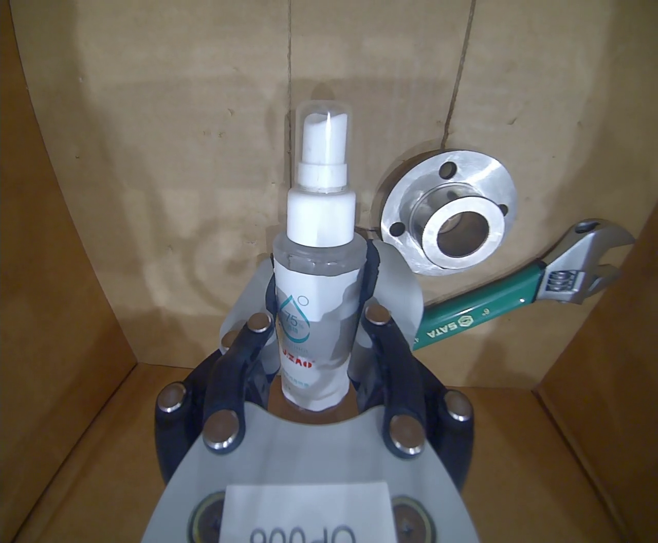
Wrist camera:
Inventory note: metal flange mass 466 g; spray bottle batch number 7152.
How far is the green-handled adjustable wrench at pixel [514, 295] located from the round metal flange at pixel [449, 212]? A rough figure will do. They're about 0.06 m apart.
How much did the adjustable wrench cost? The photo can't tell me what the wrench cost.
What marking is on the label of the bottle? The label has a blue water-drop outline with red lettering below it.
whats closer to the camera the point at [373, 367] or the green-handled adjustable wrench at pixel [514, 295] It looks like the point at [373, 367] is nearer.
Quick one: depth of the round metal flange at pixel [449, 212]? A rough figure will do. Somewhere near 0.09 m.
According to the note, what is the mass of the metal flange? 466 g
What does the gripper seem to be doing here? Gripping a spray bottle
